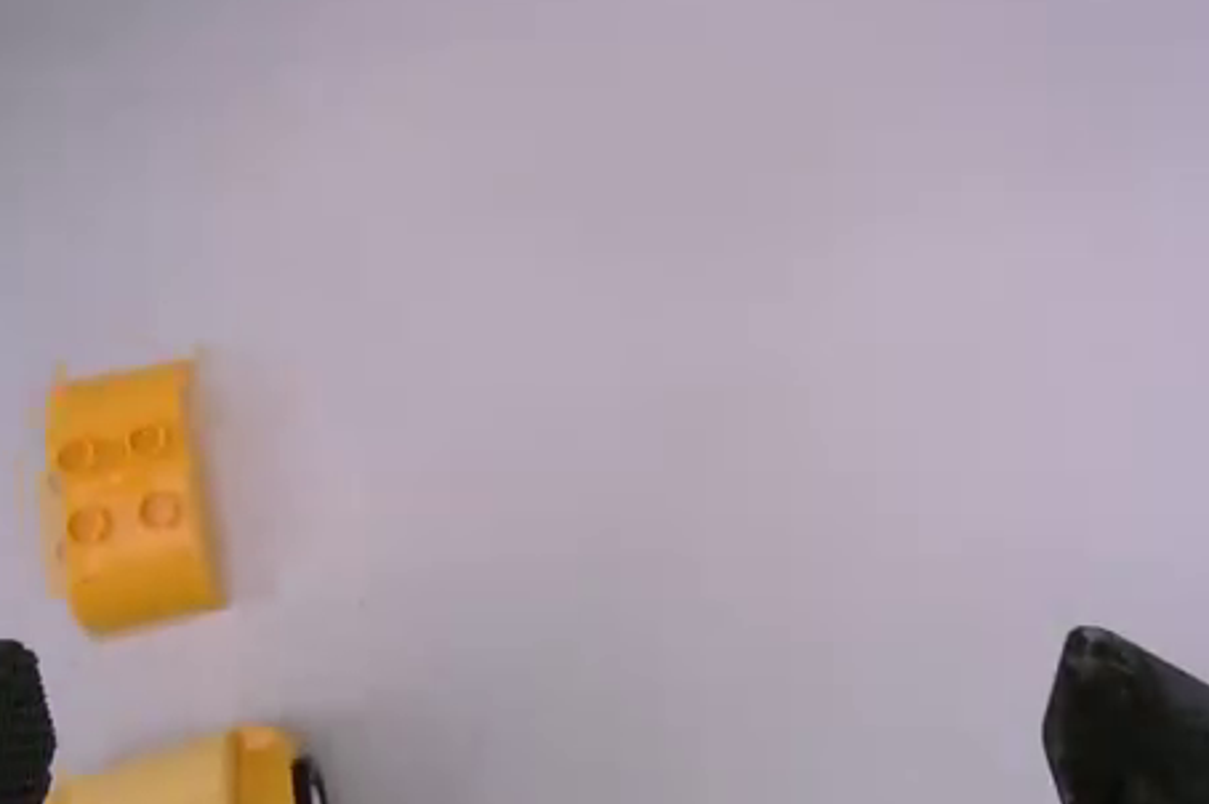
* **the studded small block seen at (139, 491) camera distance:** 240 millimeters.
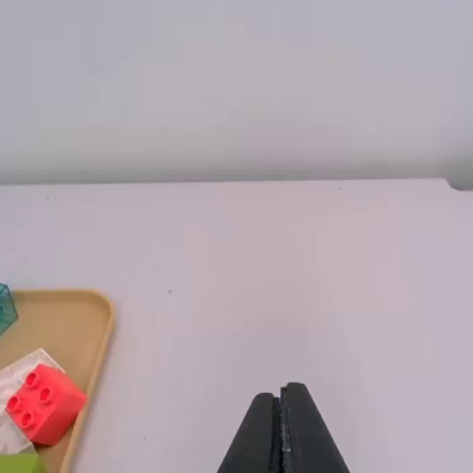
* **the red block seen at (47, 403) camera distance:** 285 millimeters.
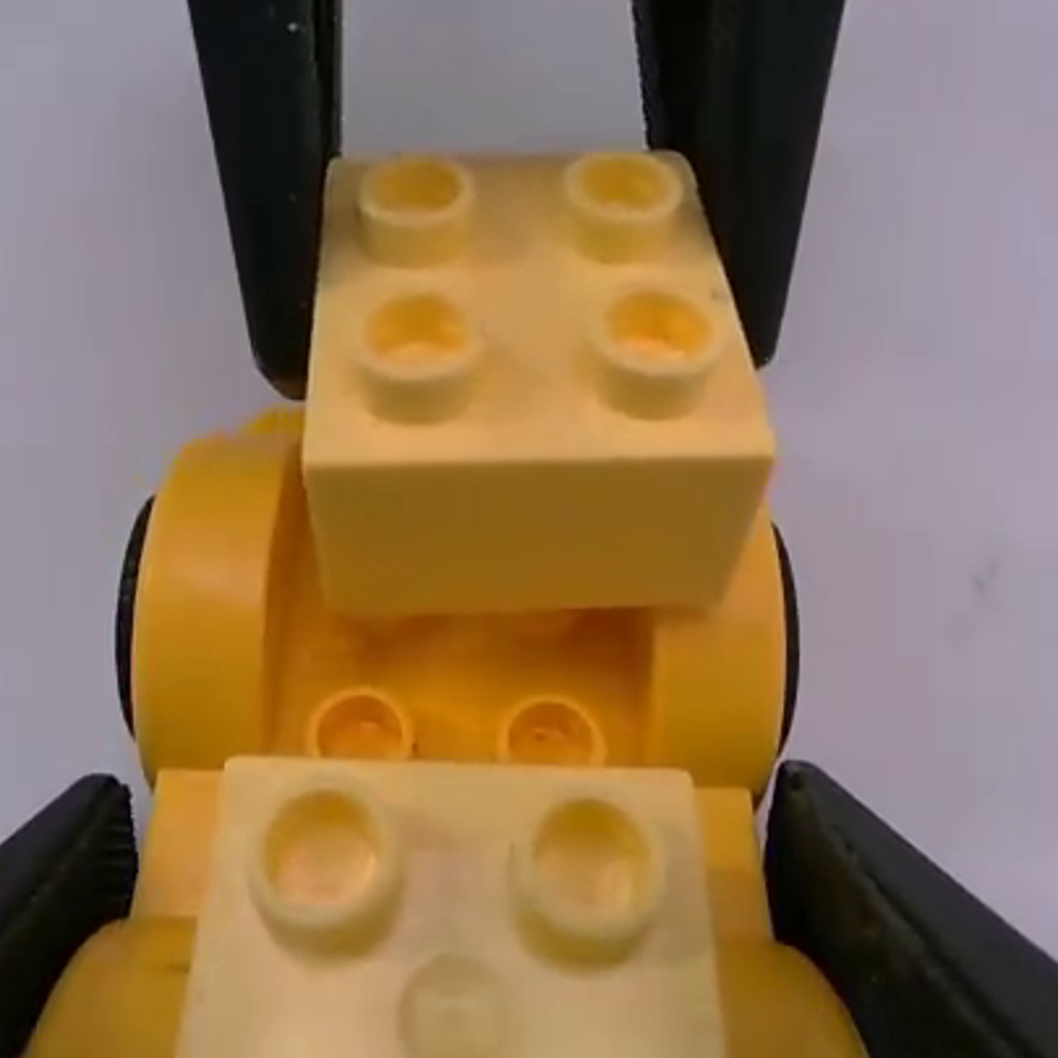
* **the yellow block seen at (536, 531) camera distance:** 72 millimeters.
